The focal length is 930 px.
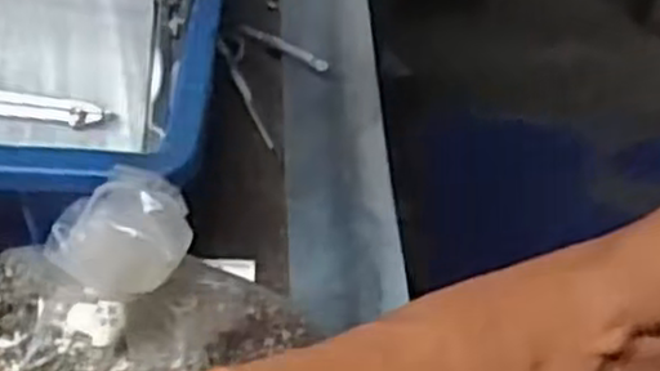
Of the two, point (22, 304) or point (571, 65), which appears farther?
point (571, 65)

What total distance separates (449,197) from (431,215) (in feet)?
0.123

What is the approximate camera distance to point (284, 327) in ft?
1.245

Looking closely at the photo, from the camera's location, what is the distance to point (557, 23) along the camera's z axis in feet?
5.351

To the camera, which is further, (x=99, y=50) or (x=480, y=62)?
(x=480, y=62)

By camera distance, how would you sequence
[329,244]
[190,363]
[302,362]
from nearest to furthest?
[302,362]
[190,363]
[329,244]

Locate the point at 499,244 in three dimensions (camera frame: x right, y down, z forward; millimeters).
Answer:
(243, 85, 1354)

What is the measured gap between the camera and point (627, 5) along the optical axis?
1.667 metres

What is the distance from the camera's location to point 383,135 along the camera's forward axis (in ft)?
1.568

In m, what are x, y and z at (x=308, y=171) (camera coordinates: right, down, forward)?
(-0.011, -0.007, 0.466)

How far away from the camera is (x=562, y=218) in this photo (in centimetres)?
134.1

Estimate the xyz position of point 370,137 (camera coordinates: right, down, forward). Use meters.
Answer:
(0.020, -0.025, 0.477)

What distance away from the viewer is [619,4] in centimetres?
167.2

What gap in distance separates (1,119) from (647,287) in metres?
0.256

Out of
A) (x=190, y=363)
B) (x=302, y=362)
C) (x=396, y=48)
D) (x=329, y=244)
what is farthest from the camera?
(x=396, y=48)

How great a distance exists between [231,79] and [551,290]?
22.8cm

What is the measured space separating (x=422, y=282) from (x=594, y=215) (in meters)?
0.263

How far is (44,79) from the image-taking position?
14.88 inches

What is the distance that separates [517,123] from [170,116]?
3.161 feet

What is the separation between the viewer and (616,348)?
1.173 ft

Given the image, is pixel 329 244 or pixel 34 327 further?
pixel 329 244

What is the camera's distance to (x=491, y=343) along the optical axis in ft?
1.119

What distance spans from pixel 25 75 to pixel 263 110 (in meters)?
0.147
